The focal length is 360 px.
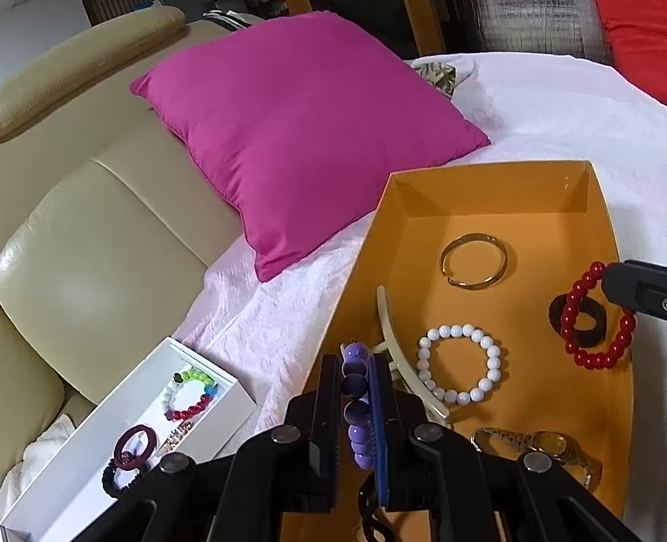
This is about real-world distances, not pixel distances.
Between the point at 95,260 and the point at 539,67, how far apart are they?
0.798 m

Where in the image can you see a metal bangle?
[474, 260]

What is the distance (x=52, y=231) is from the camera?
351 mm

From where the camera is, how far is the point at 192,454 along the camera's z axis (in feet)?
0.815

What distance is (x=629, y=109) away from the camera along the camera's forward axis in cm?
40.3

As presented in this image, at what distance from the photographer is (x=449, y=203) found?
349mm

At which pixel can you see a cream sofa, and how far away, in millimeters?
[88,252], 366 millimeters

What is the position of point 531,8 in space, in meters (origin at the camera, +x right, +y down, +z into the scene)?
(0.564, -0.767, 0.707)

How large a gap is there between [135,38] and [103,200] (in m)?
0.366

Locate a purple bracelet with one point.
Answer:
(358,406)

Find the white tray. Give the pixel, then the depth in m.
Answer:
(76, 462), 0.263 m

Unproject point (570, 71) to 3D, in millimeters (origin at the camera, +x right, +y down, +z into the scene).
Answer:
(442, -380, 489)

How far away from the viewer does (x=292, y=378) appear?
0.930ft

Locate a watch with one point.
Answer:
[547,447]

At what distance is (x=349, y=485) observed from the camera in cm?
21.4

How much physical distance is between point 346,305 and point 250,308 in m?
0.158

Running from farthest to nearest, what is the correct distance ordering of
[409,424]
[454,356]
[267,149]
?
[267,149] > [454,356] > [409,424]

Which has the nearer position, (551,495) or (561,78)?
(551,495)

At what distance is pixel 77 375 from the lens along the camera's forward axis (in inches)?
13.89

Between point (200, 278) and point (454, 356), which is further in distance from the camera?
point (200, 278)

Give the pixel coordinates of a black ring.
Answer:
(591,320)

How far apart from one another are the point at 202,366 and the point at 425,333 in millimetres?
209

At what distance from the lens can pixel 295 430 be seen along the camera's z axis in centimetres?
8.0
